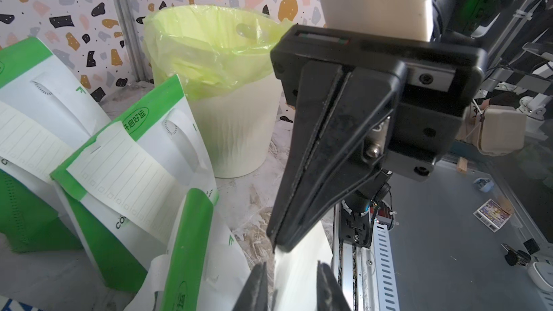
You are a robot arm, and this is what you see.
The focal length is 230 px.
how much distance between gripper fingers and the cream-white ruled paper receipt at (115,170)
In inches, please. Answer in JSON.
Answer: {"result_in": 9.3}
